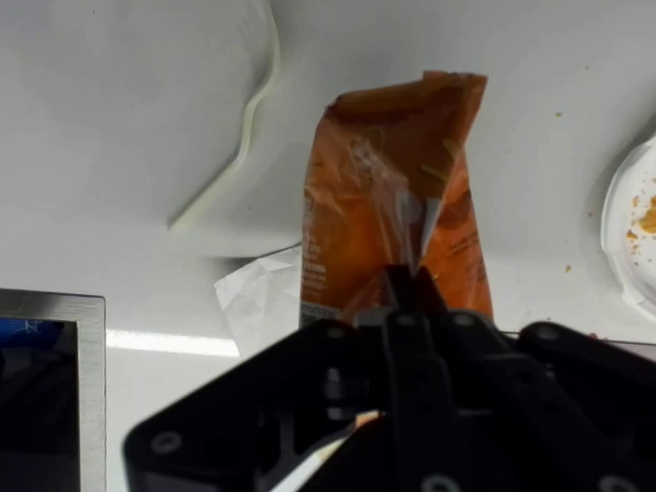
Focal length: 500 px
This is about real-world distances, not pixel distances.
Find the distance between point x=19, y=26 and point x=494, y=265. Roughly 0.308 m
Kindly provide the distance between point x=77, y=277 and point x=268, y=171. Roughly 0.136 m
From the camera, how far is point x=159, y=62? Roughly 0.280 m
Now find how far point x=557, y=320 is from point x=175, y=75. Roughly 0.278 m
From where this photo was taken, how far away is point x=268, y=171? Roughly 0.296 m
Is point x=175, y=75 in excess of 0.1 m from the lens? Yes
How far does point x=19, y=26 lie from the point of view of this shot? Roughly 0.272 m
